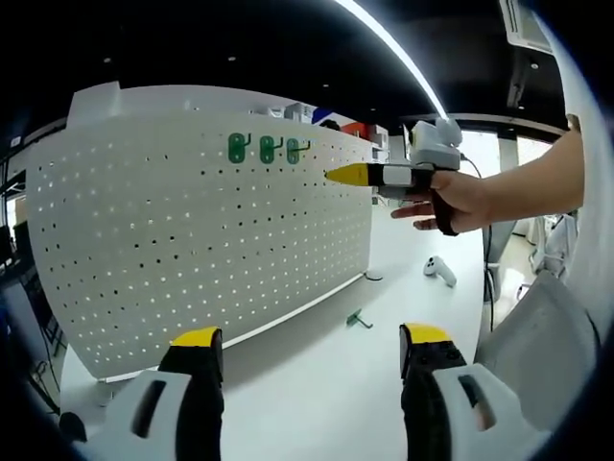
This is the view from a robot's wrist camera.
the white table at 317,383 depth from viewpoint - 23.2 cm
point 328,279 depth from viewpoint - 46.0 cm
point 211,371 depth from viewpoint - 6.4 cm
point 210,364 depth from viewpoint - 6.7 cm
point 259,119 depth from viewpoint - 26.9 cm
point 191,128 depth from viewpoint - 20.5 cm
